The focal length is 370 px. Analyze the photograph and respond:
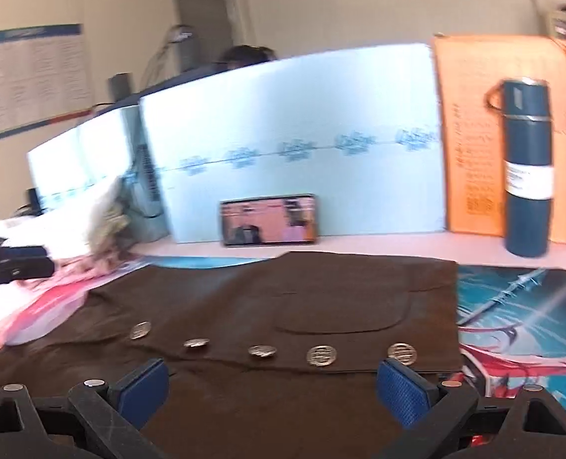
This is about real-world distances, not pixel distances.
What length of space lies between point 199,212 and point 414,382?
1.802ft

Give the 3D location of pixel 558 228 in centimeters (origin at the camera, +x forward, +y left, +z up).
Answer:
(40.8, -37.8, 1.5)

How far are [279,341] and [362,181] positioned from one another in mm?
294

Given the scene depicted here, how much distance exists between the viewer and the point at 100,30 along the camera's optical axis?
2401 mm

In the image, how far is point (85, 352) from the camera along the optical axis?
33.3 cm

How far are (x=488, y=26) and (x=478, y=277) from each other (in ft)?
12.73

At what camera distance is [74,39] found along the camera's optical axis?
2.21 metres

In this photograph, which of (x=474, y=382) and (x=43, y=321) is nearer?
(x=474, y=382)

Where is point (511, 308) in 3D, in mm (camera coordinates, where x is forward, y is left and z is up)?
(304, -221, -69)

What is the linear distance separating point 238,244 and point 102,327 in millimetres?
261

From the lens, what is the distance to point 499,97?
16.20 inches

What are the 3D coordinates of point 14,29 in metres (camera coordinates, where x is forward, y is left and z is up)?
(1.751, 1.769, 1.438)

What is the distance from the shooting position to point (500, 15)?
2.86 m

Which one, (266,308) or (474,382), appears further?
(266,308)

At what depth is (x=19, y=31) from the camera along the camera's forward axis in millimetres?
1790

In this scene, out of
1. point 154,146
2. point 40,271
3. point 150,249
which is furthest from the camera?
point 150,249

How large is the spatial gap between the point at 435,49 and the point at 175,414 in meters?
0.52

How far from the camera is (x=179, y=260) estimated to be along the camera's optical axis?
0.57m

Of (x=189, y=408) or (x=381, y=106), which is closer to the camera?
(x=189, y=408)

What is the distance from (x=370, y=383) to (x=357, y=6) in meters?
4.22

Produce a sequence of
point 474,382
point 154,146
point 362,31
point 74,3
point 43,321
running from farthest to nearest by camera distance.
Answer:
point 362,31 > point 74,3 > point 154,146 > point 43,321 > point 474,382

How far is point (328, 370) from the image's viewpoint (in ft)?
0.86

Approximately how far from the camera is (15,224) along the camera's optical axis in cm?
57.4
